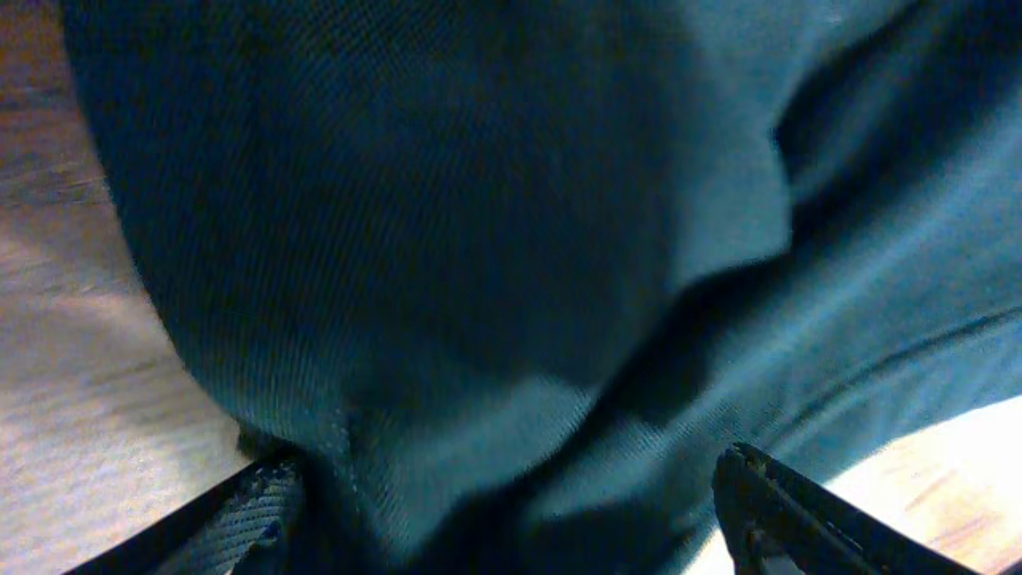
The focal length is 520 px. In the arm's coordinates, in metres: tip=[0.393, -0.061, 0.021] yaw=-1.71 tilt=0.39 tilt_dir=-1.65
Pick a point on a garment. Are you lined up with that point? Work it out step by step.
Garment: pixel (559, 241)
Going straight down, the gripper lands at: (472, 401)
Gap right in the image ≈ 0.022 m
Gap up in the image ≈ 0.032 m
Image right, in the arm's axes = (cos(yaw), sin(yaw)) = (cos(-1.71), sin(-1.71)) = (-0.139, -0.990)
Image up, in the arm's axes = (-sin(yaw), cos(yaw)) = (0.990, -0.139)
Move = gap right * image right + gap up * image up = 0.022 * (-0.139, -0.990) + 0.032 * (0.990, -0.139) = (0.029, -0.026) m
New position = tip + move = (0.393, -0.061) + (0.029, -0.026) = (0.422, -0.087) m
Length of the move = sqrt(0.029^2 + (-0.026)^2) = 0.039 m
Lined up (within 0.02 m)? 0.039 >= 0.02, so no
